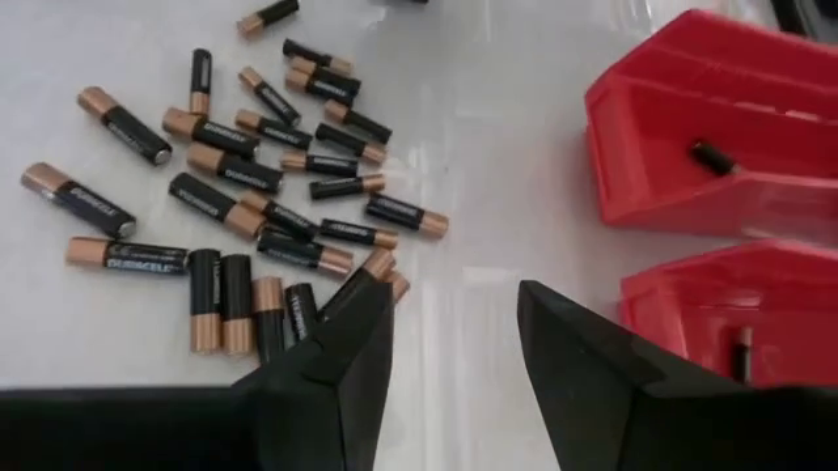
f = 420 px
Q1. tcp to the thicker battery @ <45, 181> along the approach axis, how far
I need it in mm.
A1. Roughly 95 mm.

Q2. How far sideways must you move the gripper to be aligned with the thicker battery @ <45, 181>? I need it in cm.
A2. Around 18.3 cm left.

